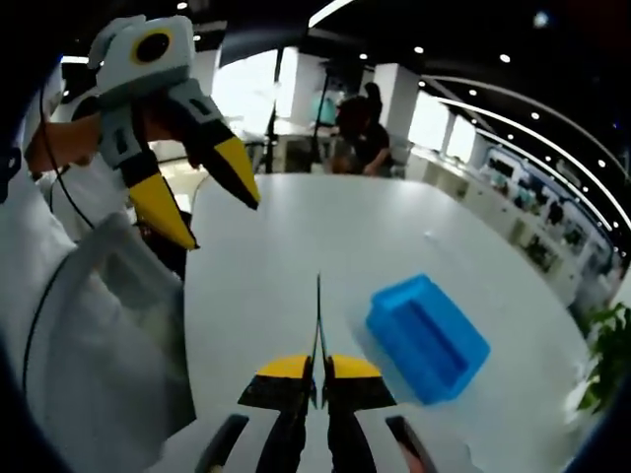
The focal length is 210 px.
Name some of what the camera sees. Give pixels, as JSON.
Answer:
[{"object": "tweezers", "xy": [317, 325]}]

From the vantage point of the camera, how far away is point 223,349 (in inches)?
8.53

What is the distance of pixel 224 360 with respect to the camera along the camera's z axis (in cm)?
20.6

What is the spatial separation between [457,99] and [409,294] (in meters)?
5.19

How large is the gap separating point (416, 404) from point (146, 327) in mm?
348

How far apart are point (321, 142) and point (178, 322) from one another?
7.240 feet

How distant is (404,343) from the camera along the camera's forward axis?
0.710 feet

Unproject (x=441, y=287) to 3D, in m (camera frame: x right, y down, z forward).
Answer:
(0.251, 0.072, 0.370)

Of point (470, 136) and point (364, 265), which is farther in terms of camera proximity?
point (470, 136)

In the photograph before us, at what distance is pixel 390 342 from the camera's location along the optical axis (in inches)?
9.41

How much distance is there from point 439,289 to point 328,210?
34.8 centimetres

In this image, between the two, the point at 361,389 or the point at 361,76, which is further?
the point at 361,76

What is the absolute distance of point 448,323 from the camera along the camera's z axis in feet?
0.87

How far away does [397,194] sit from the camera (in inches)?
29.67

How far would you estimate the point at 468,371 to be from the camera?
180 mm

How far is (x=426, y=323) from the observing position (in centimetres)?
29.1

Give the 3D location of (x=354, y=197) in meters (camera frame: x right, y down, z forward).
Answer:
(0.116, -0.174, 0.645)

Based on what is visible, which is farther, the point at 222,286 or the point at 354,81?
the point at 354,81
